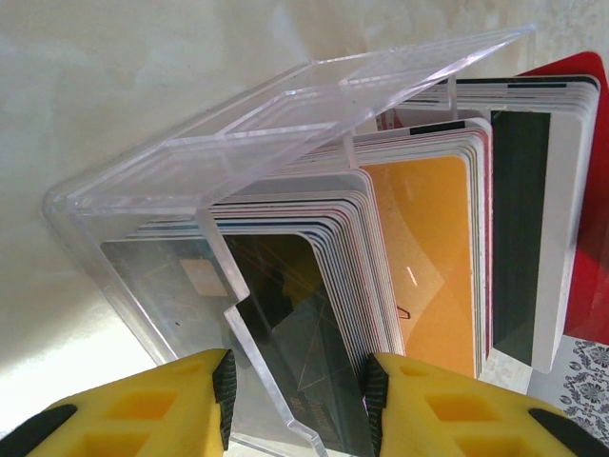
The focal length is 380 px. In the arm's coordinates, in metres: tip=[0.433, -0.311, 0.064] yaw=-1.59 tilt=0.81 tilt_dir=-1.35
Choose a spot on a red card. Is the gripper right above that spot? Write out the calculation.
Red card: pixel (588, 299)
Spot straight below the gripper: (301, 368)
Error right in the image ≈ 0.079 m
Error up in the image ≈ 0.008 m
Image right, in the arm's axes = (cos(yaw), sin(yaw)) = (cos(-1.59), sin(-1.59)) = (-0.019, -1.000)
Image up, in the arm's axes = (-sin(yaw), cos(yaw)) = (1.000, -0.019)
Move = error right · image right + error up · image up = 0.079 · (-0.019, -1.000) + 0.008 · (1.000, -0.019) = (0.006, -0.079) m
Target = tip + move = (0.433, -0.311) + (0.006, -0.079) = (0.439, -0.390) m
Distance to move = √(0.006² + (-0.079)²) = 0.079 m
Lined up (within 0.02 m)? 0.079 ≥ 0.02, so no
